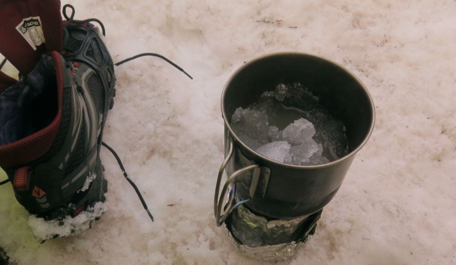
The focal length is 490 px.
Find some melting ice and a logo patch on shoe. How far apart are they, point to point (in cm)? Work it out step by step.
Melting ice: at (291, 127), depth ≈ 42.9 cm
Logo patch on shoe: at (32, 31), depth ≈ 50.6 cm
Difference in the image plane ≈ 27.5 cm
Depth difference = 50.6 - 42.9 = 7.7 cm
Total distance = sqrt(difference in the image plane^2 + depth difference^2) = sqrt(27.5^2 + 7.7^2) = 28.6 cm
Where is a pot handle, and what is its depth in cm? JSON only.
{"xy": [225, 188], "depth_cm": 37.6}
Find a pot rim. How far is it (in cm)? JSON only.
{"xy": [294, 165], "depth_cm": 34.3}
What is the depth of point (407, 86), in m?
0.61
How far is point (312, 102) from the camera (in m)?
0.44
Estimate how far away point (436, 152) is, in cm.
55.7
